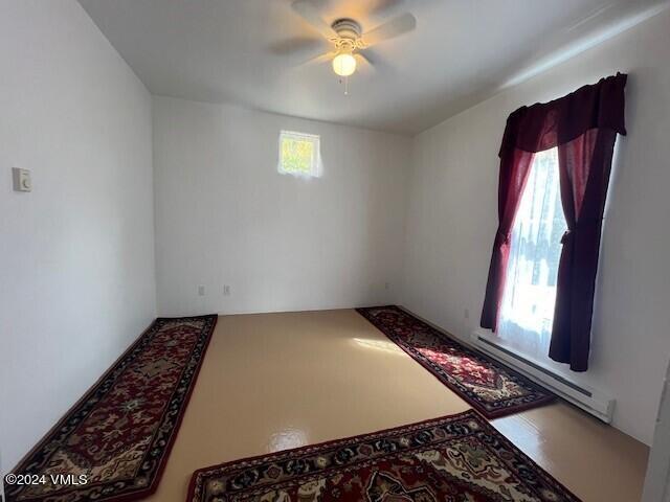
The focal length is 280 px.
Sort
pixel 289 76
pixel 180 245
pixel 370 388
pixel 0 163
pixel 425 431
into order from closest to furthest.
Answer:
pixel 0 163 < pixel 425 431 < pixel 370 388 < pixel 289 76 < pixel 180 245

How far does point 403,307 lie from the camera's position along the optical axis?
423cm

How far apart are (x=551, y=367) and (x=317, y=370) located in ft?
5.98

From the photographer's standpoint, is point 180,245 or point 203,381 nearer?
point 203,381

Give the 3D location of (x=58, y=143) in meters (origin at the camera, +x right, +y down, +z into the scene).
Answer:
(-1.57, -0.61, 1.61)

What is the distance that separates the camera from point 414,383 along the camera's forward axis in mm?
2256

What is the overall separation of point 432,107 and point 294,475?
3426 mm

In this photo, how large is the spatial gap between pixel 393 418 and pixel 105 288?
2282 mm

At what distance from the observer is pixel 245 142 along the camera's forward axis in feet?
11.2

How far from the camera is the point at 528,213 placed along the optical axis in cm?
239

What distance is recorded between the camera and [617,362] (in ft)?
5.95

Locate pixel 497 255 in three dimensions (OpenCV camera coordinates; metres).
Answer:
(1.47, 0.04, 2.56)

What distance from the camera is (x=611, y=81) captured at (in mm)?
1799

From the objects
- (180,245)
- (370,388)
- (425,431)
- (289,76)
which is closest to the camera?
(425,431)

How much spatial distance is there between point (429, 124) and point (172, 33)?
2.90 metres

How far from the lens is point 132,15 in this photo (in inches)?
72.6

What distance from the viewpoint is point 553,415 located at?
1.93 m

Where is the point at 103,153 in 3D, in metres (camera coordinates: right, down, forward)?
(-1.72, -0.73, 2.11)

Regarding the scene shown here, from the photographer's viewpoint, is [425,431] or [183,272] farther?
[183,272]

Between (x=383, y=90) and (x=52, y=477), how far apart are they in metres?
3.48

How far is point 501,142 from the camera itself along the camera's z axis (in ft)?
8.57

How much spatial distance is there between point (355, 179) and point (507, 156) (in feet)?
6.22

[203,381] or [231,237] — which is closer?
[203,381]
